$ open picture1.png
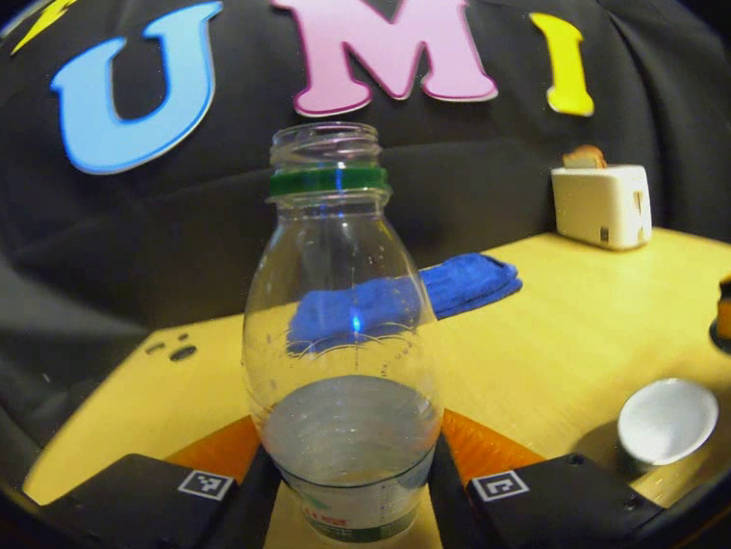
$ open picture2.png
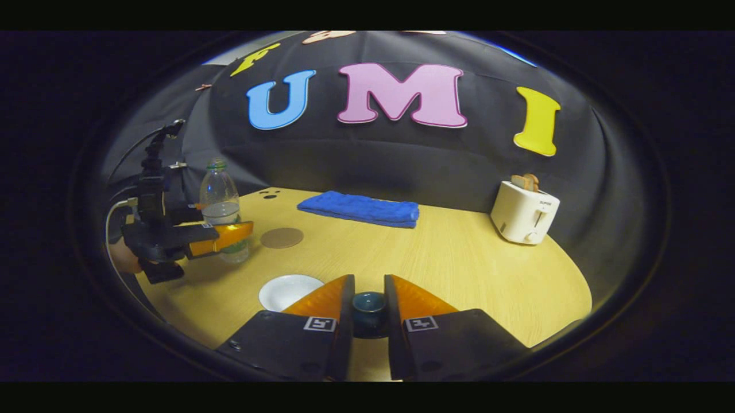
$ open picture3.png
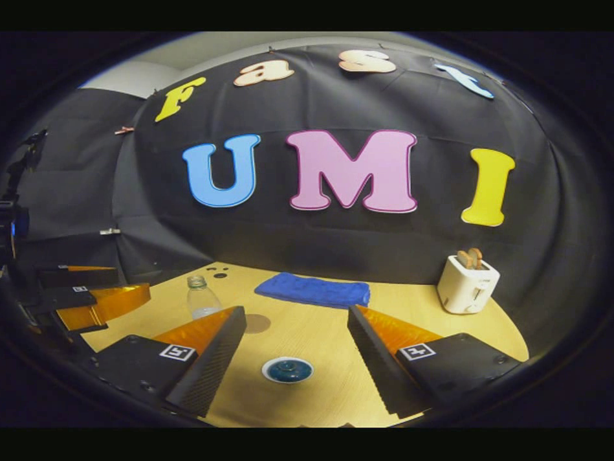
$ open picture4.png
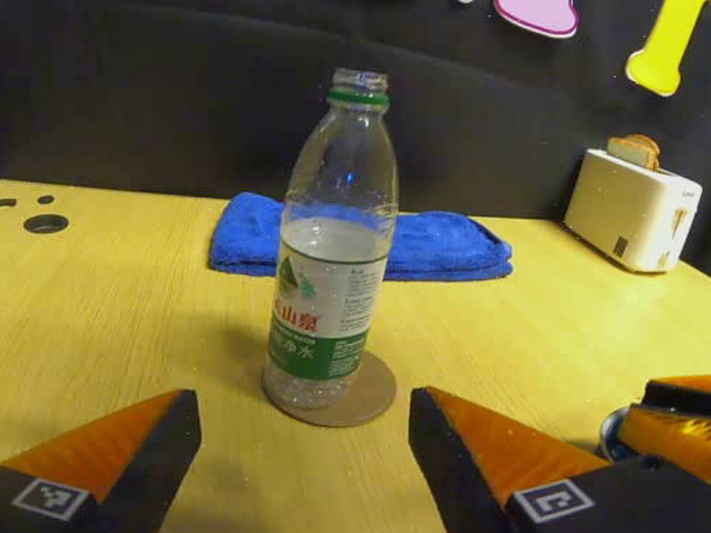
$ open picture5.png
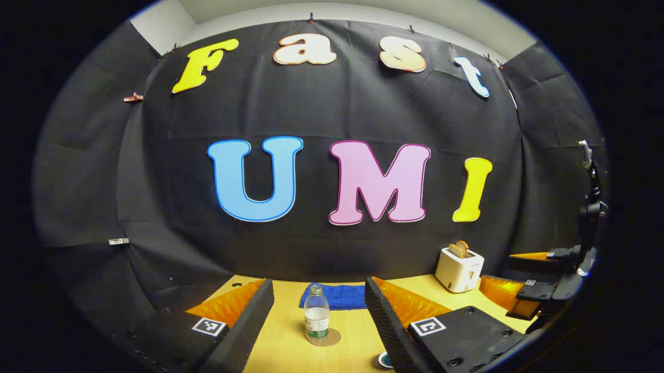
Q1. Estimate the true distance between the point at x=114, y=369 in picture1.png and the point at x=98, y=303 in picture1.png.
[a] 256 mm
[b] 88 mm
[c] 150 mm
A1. c

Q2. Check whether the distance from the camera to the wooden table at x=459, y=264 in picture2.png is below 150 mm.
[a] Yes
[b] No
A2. b

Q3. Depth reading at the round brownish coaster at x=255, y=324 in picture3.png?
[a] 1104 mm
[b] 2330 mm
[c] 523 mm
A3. c

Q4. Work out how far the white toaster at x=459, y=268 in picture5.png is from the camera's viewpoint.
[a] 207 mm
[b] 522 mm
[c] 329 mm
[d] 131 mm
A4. b

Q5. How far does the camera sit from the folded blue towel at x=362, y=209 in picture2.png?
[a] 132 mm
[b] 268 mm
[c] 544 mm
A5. c

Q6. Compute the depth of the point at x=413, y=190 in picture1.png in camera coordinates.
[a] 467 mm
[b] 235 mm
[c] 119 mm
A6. a

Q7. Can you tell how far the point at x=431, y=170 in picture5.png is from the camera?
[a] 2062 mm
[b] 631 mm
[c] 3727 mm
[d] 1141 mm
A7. b

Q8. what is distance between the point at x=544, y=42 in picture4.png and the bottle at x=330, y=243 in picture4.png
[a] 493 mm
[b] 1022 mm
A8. a

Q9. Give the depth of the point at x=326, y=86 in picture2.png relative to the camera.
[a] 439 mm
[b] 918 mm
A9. a

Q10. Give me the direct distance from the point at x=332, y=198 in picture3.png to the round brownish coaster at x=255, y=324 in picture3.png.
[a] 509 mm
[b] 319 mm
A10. a

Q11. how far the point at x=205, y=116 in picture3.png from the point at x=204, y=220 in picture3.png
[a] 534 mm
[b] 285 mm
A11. a

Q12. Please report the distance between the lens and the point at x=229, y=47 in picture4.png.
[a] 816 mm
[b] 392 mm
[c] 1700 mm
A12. b

